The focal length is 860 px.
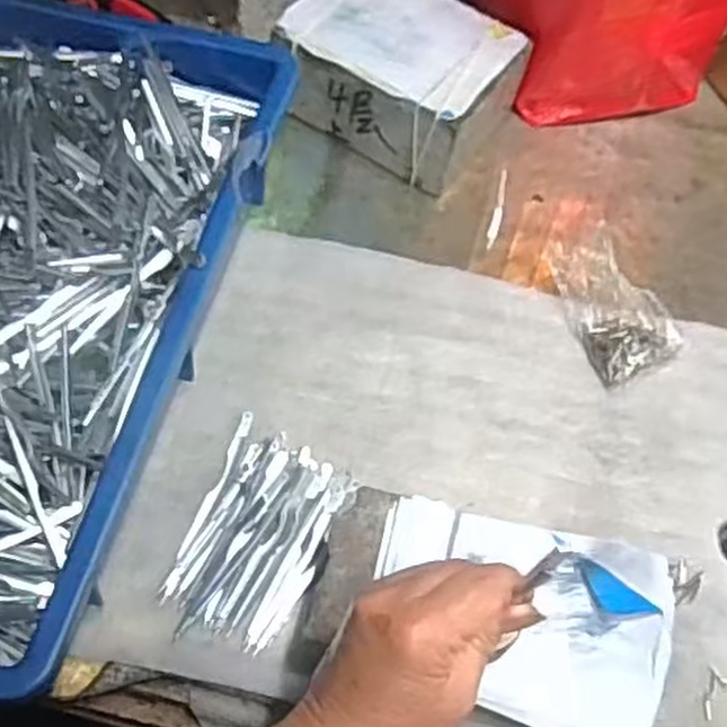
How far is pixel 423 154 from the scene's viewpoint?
23.47 inches

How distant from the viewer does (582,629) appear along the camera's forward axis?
16.12 inches

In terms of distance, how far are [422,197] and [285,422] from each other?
201mm

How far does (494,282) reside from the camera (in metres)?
0.577

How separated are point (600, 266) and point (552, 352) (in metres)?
0.057

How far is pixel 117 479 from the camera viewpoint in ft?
1.301

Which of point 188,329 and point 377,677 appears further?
point 188,329

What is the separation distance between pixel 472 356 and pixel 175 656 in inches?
10.09

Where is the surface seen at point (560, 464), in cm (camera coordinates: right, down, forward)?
(11.0, 6.2, 50.7)

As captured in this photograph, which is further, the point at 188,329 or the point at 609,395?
the point at 609,395

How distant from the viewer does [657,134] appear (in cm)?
66.7

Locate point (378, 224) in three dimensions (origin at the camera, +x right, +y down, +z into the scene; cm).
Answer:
(0.6, -8.6, 60.3)

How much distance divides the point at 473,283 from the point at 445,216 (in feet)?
0.199

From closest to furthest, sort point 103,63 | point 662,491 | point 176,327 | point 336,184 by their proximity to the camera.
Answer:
1. point 176,327
2. point 662,491
3. point 103,63
4. point 336,184

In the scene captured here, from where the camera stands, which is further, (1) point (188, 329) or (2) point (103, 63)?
(2) point (103, 63)

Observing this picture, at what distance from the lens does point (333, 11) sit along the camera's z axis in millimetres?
611

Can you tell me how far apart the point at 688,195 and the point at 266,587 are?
0.403m

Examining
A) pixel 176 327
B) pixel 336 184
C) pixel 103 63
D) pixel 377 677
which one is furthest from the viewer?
pixel 336 184

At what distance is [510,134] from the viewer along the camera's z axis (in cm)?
65.7

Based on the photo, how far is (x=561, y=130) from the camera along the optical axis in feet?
2.170

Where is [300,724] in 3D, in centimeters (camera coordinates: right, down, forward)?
(-2.6, 14.6, 32.7)

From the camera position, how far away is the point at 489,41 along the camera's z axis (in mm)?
610

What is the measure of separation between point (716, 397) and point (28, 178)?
0.423m
